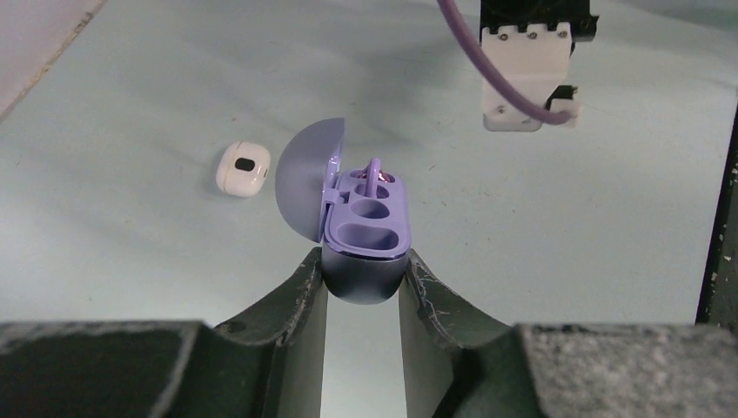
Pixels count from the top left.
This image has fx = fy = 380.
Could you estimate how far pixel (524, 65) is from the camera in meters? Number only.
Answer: 0.255
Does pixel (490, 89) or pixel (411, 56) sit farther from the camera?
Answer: pixel (411, 56)
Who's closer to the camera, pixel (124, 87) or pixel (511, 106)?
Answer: pixel (511, 106)
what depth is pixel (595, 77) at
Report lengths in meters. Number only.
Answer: 0.377
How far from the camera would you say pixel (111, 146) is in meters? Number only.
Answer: 0.396
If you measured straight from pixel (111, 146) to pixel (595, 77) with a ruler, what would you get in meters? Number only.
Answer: 0.509
